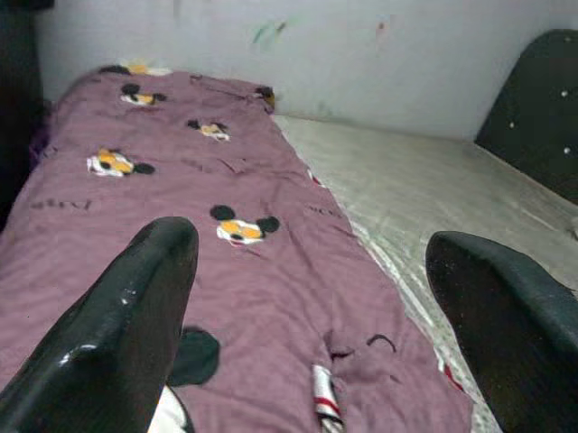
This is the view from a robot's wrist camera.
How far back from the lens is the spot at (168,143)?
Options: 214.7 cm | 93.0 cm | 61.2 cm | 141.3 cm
93.0 cm

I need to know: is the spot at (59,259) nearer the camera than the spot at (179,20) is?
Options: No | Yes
Yes

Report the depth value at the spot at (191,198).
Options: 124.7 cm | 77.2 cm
77.2 cm

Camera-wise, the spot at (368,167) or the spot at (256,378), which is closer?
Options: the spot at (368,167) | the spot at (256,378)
the spot at (256,378)

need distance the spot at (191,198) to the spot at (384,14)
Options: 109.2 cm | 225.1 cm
109.2 cm

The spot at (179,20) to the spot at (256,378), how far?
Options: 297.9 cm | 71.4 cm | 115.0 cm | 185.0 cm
115.0 cm

